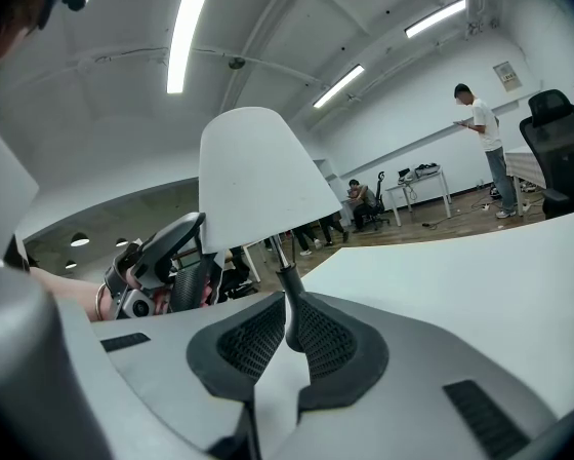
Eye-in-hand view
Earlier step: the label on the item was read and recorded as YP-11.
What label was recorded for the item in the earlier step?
The recorded label was YP-11.
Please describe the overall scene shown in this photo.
The photo shows a tilted, wide-angle view of a bright room with white walls, long ceiling lights and several people in the background. In the foreground, dark gripper jaws are positioned around the thin stem of an object with a white, lampshade-like top. A white table surface, other tables and office chairs are also visible.
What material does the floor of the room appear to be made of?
The floor appears to be made of wood or a wood-look material.
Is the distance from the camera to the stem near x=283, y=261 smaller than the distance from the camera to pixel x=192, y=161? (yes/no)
yes
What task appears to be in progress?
Handling a small white-shaded lamp
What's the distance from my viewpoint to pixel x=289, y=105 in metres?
3.15
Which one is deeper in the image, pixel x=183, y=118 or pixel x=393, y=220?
pixel x=393, y=220
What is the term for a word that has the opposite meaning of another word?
A word with the opposite meaning of another word is called an antonym.
